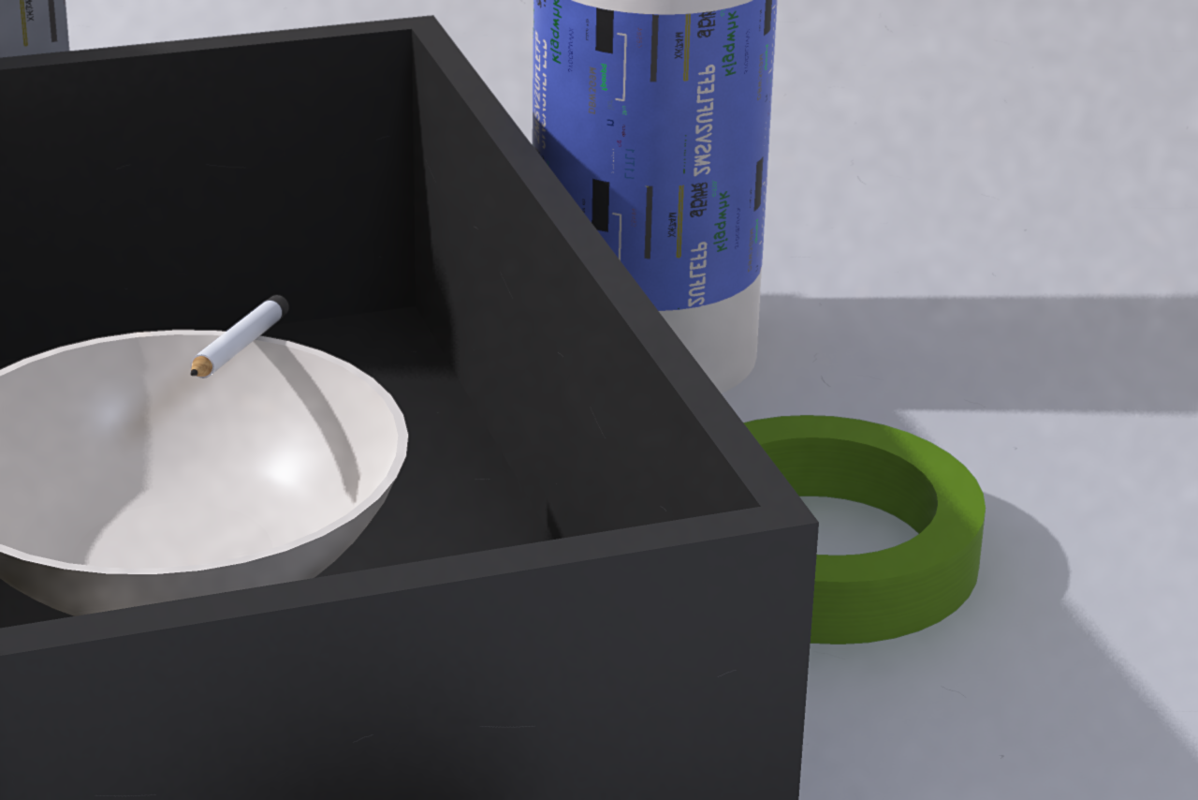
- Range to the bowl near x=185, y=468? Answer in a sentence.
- From the viewpoint of this photo, the bowl near x=185, y=468 is 32.6 inches away.
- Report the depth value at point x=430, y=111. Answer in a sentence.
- The distance between the camera and point x=430, y=111 comes out to 38.2 inches.
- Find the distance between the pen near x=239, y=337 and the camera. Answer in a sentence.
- The range from the camera to the pen near x=239, y=337 is 31.7 inches.
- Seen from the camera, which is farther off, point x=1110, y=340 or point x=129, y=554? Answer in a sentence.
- Between point x=1110, y=340 and point x=129, y=554, the more distant from the lens is point x=1110, y=340.
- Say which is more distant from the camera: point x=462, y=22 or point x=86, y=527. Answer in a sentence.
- In this photo, of point x=462, y=22 and point x=86, y=527, the more distant one is point x=462, y=22.
